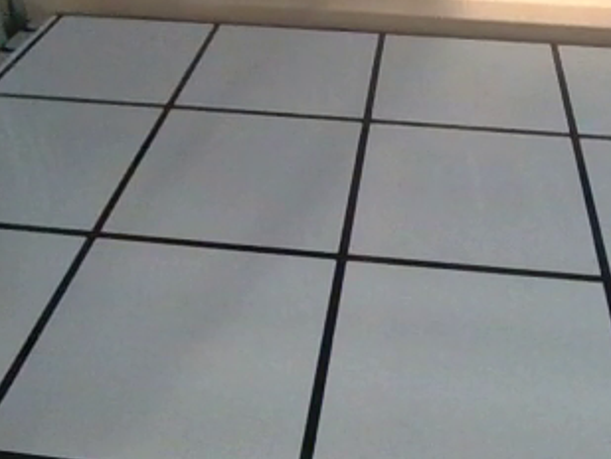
Q1. Depth reading at pixel (451, 414)?
A1. 0.247 metres

Q2. Depth reading at pixel (477, 4)?
A2. 0.472 metres

Q3. Depth reading at pixel (319, 4)?
A3. 0.487 metres

